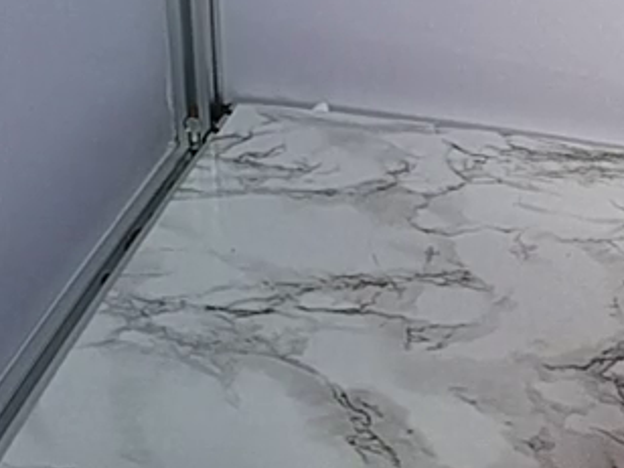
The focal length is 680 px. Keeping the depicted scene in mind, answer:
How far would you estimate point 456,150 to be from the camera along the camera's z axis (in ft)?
1.387

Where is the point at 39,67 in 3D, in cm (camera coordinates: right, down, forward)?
(-13.8, -8.4, 32.1)

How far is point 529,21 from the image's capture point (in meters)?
0.435

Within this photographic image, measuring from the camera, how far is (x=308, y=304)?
1.008 ft

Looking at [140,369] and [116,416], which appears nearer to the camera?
[116,416]

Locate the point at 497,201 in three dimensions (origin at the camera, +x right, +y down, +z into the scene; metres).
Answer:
(0.105, -0.018, 0.379)

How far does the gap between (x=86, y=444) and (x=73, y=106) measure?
0.199 m

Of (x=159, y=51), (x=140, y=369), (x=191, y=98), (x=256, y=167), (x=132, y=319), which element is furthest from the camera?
(x=191, y=98)

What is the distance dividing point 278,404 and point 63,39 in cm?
22.2

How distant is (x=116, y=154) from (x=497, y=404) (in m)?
0.281

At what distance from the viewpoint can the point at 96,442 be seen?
24.1 cm

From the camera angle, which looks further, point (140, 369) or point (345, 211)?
point (345, 211)

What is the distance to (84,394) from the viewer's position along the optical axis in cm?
26.0

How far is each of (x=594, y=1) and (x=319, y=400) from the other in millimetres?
327

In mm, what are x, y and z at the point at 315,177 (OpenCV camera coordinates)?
(2, -33, 396)

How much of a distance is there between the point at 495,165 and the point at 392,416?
21.0cm

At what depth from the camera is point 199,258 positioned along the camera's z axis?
0.333 meters

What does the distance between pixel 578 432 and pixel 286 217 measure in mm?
186

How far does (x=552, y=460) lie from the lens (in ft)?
0.777

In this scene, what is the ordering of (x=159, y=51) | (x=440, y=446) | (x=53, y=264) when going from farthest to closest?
(x=159, y=51) > (x=53, y=264) > (x=440, y=446)

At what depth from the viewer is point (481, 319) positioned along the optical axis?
30.0 centimetres

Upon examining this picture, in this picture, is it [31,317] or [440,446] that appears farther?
[31,317]

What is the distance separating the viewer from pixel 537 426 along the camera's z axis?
0.250m
